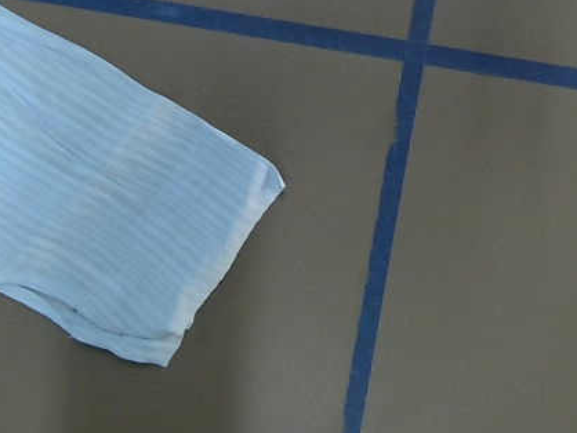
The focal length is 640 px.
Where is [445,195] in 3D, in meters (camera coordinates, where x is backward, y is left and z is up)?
(-0.309, -0.076, 0.010)

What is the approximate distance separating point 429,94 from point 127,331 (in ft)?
0.611

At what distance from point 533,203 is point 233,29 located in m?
0.168

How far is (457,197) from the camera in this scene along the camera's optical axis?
12.16 inches

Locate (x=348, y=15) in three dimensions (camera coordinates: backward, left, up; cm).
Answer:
(-30.5, -2.9, 9.7)

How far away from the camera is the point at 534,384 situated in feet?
1.026

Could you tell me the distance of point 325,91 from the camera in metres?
0.308

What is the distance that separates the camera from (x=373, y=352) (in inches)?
12.39

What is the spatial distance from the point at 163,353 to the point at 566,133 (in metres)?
0.224

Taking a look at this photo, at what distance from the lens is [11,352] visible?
1.052 feet

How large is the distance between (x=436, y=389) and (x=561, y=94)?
15.7 centimetres

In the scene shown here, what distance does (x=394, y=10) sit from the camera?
0.999 ft

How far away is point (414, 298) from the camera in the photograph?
0.312m

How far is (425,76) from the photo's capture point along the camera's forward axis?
1.004ft

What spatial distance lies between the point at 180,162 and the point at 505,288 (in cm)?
17.1

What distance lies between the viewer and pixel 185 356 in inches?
12.54

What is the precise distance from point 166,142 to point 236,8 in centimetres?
7.3

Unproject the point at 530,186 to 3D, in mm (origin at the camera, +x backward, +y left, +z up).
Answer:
(-308, -118, 14)
